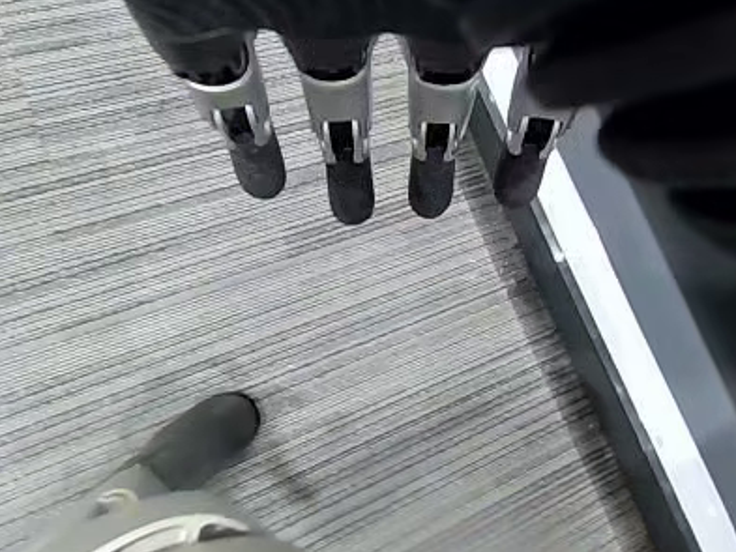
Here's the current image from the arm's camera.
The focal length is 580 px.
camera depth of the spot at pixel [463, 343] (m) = 0.595
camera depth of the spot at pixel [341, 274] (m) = 0.586
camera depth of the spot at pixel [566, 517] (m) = 0.576
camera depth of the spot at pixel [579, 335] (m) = 0.562
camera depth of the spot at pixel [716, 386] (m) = 0.467
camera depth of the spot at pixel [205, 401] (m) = 0.529
